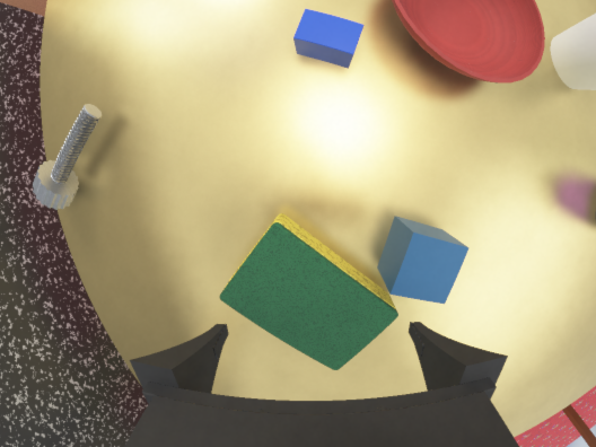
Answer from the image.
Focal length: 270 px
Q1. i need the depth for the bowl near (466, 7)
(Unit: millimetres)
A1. 141 millimetres

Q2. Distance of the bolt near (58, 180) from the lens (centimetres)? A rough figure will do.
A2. 18 centimetres

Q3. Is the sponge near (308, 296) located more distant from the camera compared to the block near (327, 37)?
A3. yes

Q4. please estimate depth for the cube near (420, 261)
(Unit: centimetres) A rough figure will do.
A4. 16 centimetres

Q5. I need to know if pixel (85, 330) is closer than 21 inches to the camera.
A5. yes

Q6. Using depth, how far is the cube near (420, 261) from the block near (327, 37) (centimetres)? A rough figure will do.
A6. 15 centimetres

